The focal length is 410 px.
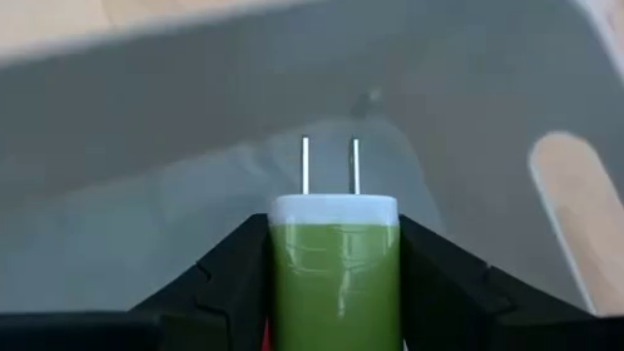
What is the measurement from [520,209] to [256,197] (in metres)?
0.107

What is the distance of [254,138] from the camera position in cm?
15.2

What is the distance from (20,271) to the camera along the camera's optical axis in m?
0.126

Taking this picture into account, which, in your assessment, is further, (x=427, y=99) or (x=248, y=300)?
(x=427, y=99)

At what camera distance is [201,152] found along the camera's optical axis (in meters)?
0.146

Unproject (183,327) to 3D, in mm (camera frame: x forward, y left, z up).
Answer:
(43, 14, -16)

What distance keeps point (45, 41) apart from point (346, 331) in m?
0.143

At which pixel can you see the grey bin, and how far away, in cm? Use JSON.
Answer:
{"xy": [486, 72], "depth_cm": 11.3}

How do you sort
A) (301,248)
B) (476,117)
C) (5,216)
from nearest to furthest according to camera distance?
(301,248)
(5,216)
(476,117)

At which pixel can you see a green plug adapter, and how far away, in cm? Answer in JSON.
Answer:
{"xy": [335, 275], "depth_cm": 8.3}

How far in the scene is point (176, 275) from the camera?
13.7 centimetres

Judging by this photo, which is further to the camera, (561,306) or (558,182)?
(558,182)

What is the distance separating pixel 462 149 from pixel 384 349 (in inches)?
4.15

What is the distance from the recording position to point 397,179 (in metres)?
0.162

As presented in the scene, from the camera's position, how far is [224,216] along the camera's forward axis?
144 millimetres

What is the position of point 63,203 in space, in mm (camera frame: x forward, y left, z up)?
(132, 84, -10)

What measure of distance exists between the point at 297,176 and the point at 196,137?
0.040 metres

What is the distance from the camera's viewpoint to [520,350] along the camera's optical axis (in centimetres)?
5.4

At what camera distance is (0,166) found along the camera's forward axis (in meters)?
0.127
